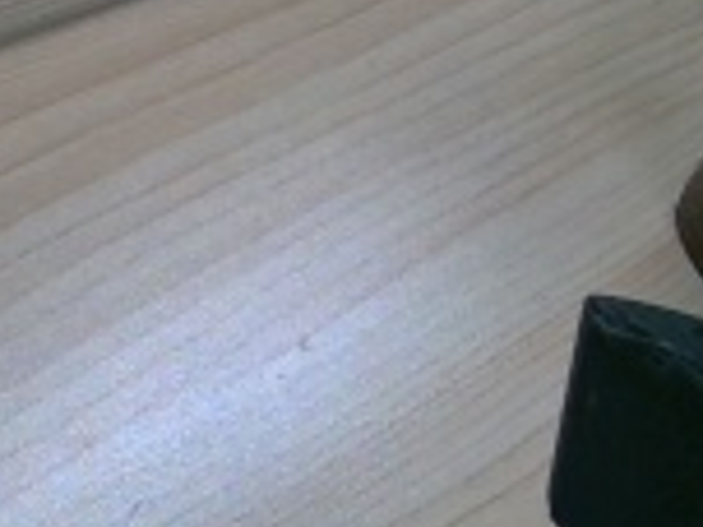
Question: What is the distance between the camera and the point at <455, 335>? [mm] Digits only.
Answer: 214

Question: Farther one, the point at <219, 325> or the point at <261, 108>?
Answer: point at <261, 108>

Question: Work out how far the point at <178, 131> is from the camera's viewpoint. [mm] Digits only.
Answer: 223

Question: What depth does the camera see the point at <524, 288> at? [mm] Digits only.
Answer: 228

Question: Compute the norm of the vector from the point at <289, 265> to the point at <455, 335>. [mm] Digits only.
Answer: 36

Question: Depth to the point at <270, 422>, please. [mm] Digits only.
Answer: 188

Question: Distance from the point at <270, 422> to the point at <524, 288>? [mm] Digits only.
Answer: 68

